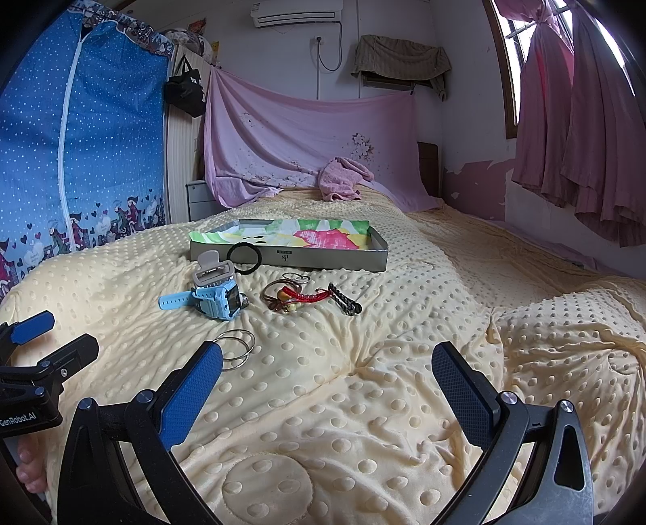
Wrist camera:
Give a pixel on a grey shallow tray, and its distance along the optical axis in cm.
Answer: (376, 263), 38.6 cm
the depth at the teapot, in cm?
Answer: no teapot visible
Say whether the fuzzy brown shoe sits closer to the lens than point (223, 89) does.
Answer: no fuzzy brown shoe visible
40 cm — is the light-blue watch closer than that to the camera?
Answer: yep
